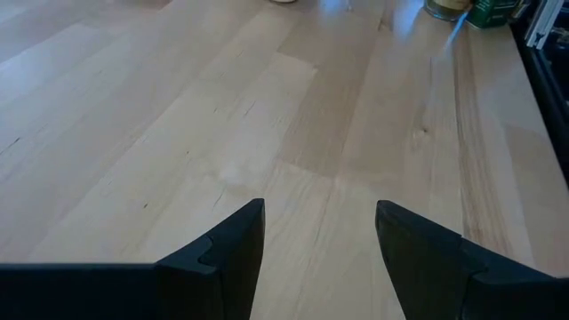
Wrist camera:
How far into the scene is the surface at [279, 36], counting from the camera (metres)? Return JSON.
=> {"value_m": 0.312}
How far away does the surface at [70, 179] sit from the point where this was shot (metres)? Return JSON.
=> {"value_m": 0.178}
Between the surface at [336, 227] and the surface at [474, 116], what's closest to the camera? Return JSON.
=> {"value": "surface at [336, 227]"}
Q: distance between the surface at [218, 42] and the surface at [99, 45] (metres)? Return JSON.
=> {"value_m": 0.107}
